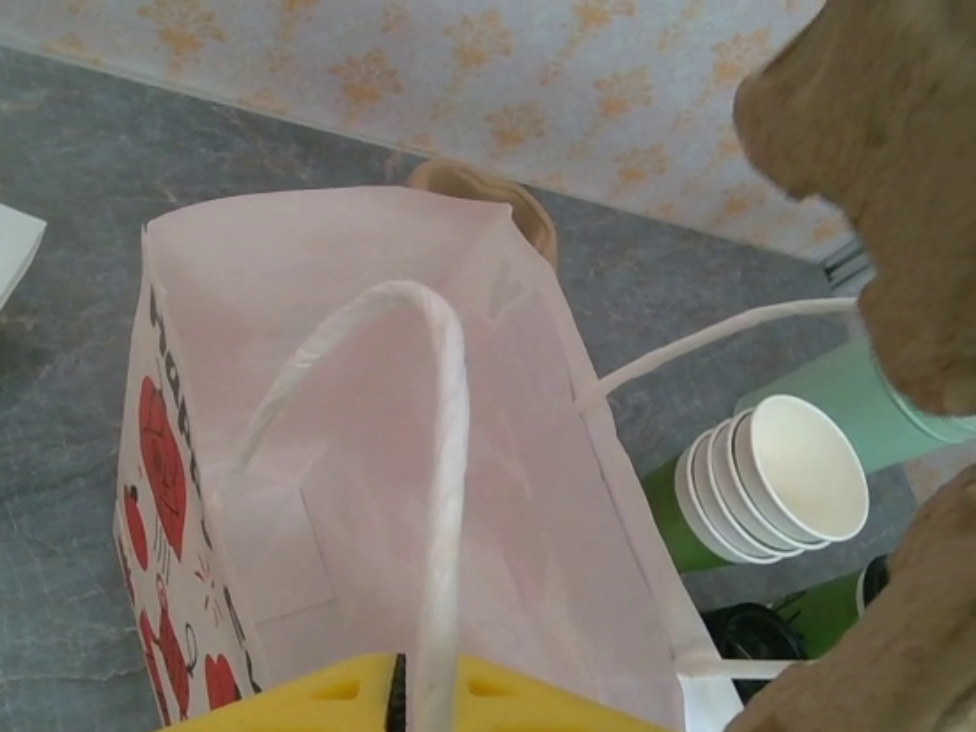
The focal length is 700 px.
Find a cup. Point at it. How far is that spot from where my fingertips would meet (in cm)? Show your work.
Where the fingertips would meet: pixel (413, 685), depth ≈ 9.4 cm
Cup: pixel (796, 461), depth ≈ 39.4 cm
Forward = object depth − fingertip depth = 39.4 − 9.4 = 30.0 cm
Right of the fingertips ≈ 22.2 cm
Down from the fingertips ≈ -1.5 cm
Straight-line distance = √(forward² + right² + down²) = √(30.0² + 22.2² + (-1.5)²) = 37.4 cm
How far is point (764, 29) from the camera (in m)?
0.55
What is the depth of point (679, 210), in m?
0.73
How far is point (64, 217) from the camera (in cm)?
44.4
